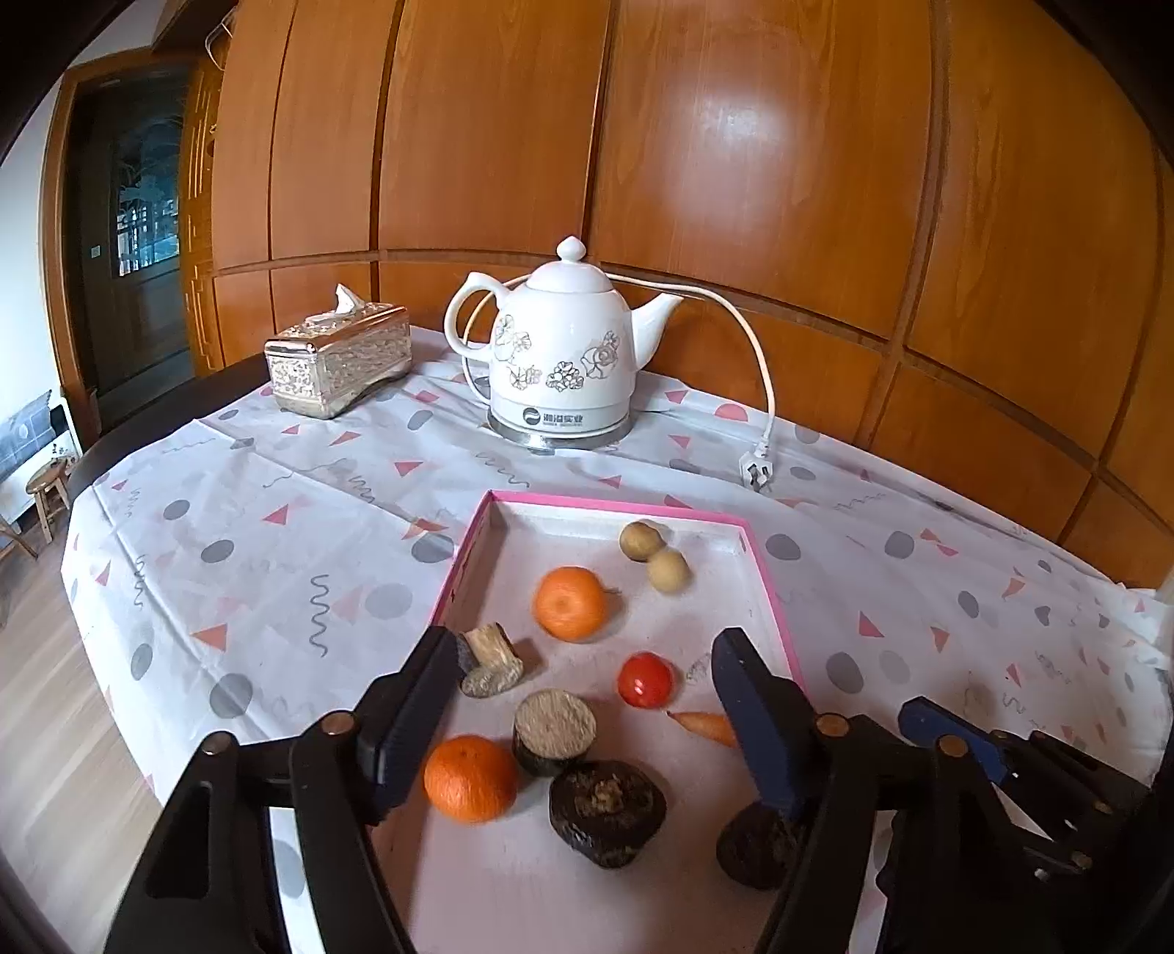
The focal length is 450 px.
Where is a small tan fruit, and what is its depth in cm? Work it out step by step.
Pixel: (670, 574)
Edge pixels: (656, 551), (679, 591)
Size in the image = √((679 - 656)² + (591 - 551)²) = 46 px
True size ≈ 2.9 cm
Distance = focal length · true size / size in the image = 450 · 2.9 / 46 = 28.4 cm
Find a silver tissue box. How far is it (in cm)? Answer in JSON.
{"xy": [328, 359], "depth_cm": 42.1}
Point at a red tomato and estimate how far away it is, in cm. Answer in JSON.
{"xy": [646, 677], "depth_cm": 20.5}
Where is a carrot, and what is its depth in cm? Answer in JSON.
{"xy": [711, 726], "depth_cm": 19.4}
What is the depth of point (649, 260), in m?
0.464
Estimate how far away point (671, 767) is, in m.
0.185
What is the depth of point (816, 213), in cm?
35.3
